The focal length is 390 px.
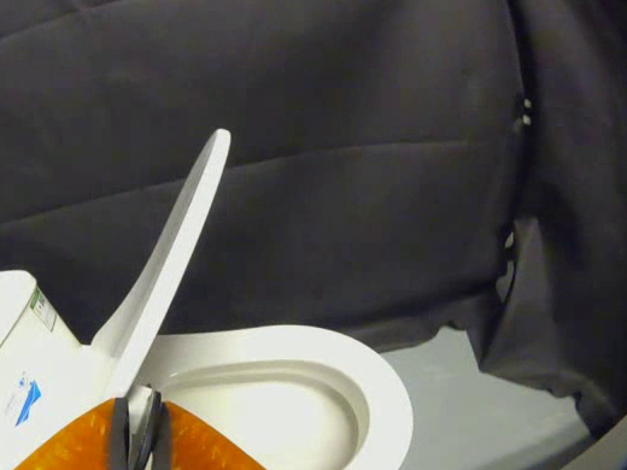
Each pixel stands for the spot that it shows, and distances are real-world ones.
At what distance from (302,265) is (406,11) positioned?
1.781ft

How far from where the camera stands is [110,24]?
44.1 cm

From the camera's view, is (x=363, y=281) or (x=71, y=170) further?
(x=363, y=281)

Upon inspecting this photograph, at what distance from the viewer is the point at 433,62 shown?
0.582 meters

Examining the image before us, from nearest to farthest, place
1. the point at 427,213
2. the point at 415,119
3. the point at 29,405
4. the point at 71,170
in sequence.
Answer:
1. the point at 29,405
2. the point at 71,170
3. the point at 415,119
4. the point at 427,213

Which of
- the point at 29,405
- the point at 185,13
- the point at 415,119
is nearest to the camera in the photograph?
the point at 29,405

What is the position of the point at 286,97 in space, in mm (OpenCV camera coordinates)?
(-25, -233, 563)

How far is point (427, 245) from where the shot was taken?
77.0 cm

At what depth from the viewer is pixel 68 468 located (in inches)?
2.87

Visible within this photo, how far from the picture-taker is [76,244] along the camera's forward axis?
60.3 centimetres

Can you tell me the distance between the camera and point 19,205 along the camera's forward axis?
1.763ft

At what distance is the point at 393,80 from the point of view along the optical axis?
0.585m

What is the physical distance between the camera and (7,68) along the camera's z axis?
420 mm

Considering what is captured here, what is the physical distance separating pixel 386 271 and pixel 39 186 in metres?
0.667

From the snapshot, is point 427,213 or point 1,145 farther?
point 427,213

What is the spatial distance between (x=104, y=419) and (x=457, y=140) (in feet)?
2.299

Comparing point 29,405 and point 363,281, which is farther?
point 363,281

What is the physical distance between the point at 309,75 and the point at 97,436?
578 millimetres

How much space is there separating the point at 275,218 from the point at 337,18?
1.267 feet

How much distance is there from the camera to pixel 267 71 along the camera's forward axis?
537 mm

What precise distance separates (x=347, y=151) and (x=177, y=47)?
314 millimetres

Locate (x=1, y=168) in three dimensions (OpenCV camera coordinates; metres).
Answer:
(-0.499, -0.140, 0.495)

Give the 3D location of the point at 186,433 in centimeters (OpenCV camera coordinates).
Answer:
(-3.4, 7.2, 10.7)
